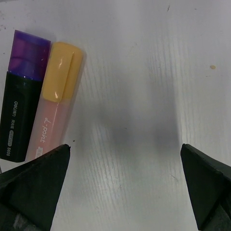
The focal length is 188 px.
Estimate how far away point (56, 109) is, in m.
0.15
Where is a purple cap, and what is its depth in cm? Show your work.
Location: (30, 54)
Opposite edges: (23, 76), (34, 35)
Size in pixels = sqrt((34 - 23)^2 + (76 - 35)^2) = 42 px
Real size: about 3.1 cm
Depth = focal length * real size / size in pixels = 188 * 3.1 / 42 = 13.9 cm
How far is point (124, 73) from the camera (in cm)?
15.7
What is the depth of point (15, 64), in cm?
13.9
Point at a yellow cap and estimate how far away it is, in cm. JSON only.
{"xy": [64, 72], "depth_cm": 14.0}
